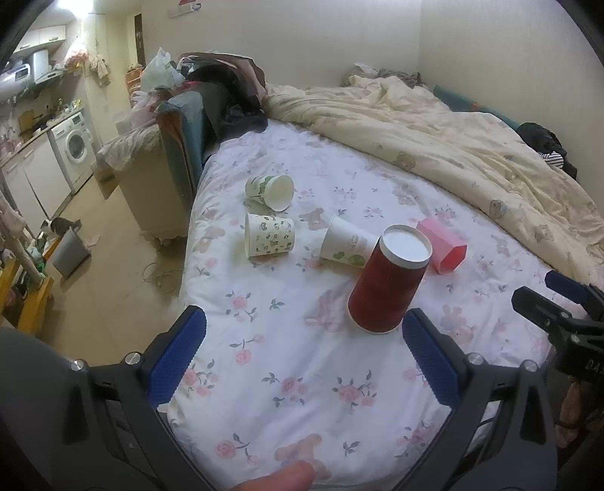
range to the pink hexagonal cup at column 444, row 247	12.8 in
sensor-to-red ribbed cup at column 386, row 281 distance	9.0 in
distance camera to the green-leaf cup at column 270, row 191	16.3 in
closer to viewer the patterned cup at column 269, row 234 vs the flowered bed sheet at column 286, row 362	The flowered bed sheet
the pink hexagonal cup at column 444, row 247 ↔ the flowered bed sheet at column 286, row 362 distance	11.4 in
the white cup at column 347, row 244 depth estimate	12.5 in
